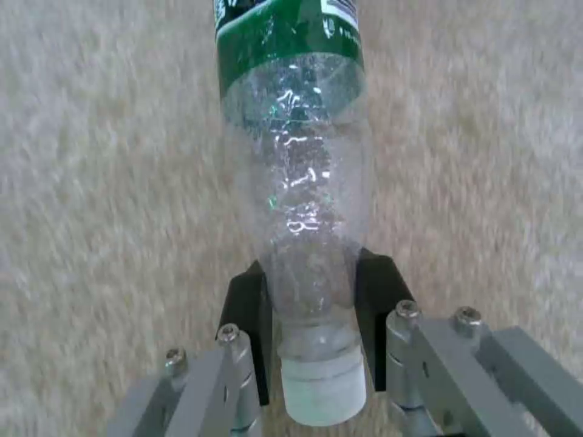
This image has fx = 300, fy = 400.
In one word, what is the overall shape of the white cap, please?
Cylindrical
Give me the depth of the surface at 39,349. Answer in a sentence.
The surface at 39,349 is at a depth of 4.5 inches.
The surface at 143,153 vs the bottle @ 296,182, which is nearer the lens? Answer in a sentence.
Comparing the surface at 143,153 with the bottle @ 296,182, the nearer to the camera is the bottle @ 296,182.
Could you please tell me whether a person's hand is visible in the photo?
No, none is visible.
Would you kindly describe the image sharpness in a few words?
Somewhat soft and slightly blurry.
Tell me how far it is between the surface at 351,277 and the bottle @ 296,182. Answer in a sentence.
distance from the surface at 351,277 to the bottle @ 296,182 is roughly 1.3 inches
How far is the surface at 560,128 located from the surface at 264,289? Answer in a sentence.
A straight line from the surface at 560,128 to the surface at 264,289 would be 8.6 inches long.
